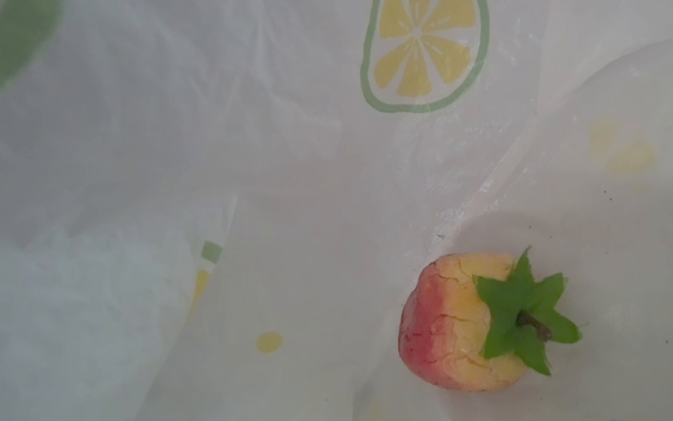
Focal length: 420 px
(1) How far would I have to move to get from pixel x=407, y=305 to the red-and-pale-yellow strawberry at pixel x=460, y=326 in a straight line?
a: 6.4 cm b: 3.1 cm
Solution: b: 3.1 cm
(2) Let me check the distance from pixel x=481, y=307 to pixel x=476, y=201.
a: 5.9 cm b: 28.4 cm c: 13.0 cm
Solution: a: 5.9 cm
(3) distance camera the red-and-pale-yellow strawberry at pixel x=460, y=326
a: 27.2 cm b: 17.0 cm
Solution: b: 17.0 cm
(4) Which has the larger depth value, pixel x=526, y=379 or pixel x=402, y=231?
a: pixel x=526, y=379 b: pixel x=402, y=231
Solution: b: pixel x=402, y=231
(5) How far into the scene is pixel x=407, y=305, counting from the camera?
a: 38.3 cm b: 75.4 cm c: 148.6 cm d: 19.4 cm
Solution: d: 19.4 cm
